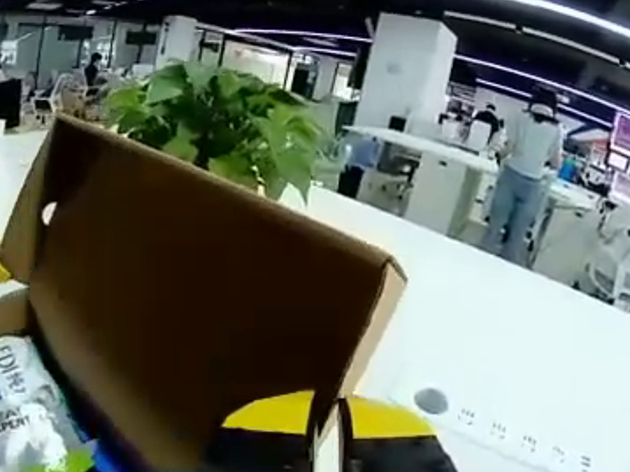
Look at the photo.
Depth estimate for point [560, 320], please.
59.2 centimetres.
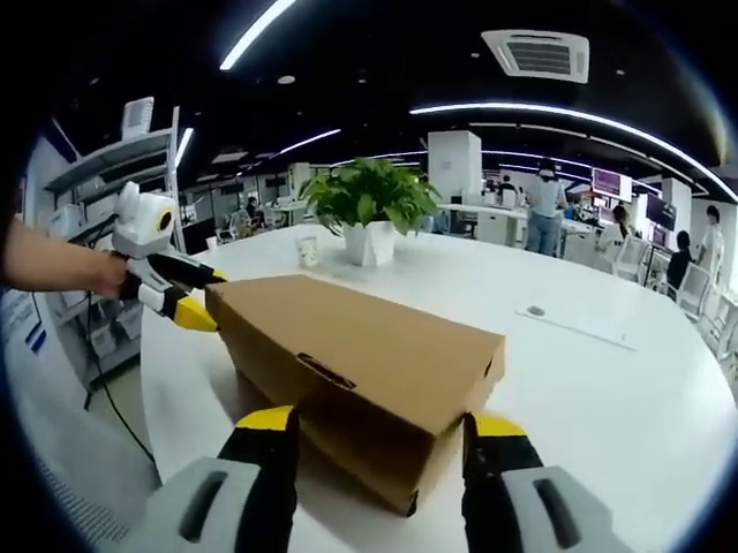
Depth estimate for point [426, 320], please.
15.8 centimetres.
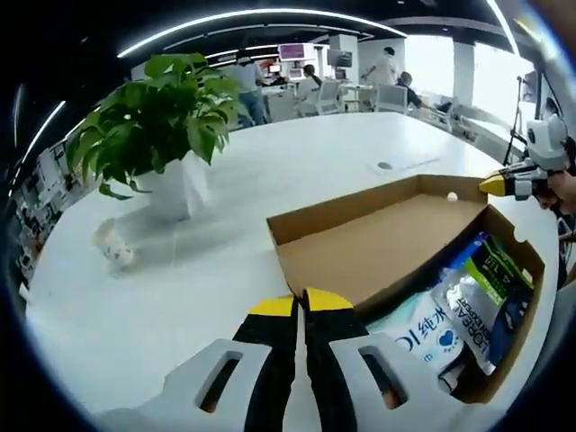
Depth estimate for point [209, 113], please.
30.9 centimetres.
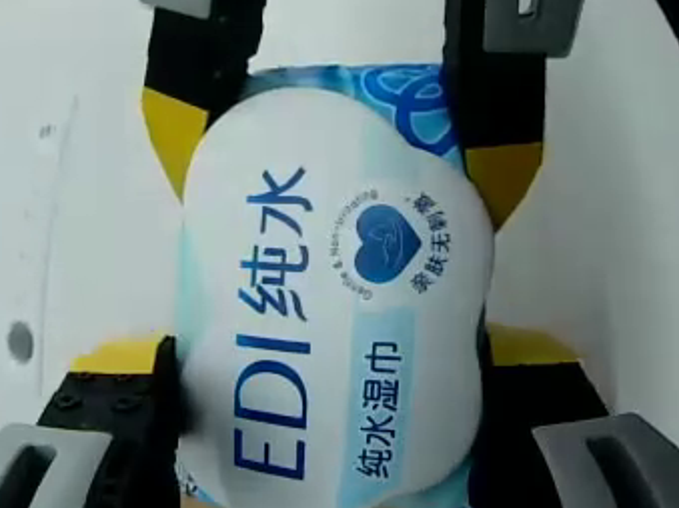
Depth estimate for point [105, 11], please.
36.0 centimetres.
